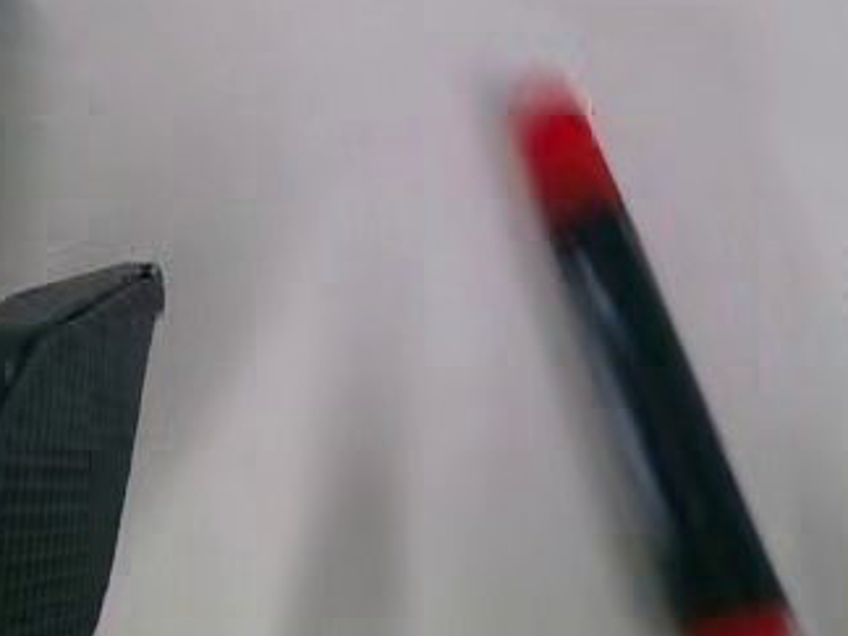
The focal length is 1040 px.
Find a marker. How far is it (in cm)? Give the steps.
Pixel: (650, 386)
Opposite edges: (594, 401), (689, 363)
Apparent span = sqrt((689 - 594)**2 + (401 - 363)**2) = 102 px
Actual span ~ 2.0 cm
Depth = focal length * actual span / apparent span = 1040 * 2.0 / 102 = 20.4 cm
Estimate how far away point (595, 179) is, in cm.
23.2
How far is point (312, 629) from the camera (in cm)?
16.5
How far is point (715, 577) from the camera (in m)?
0.177
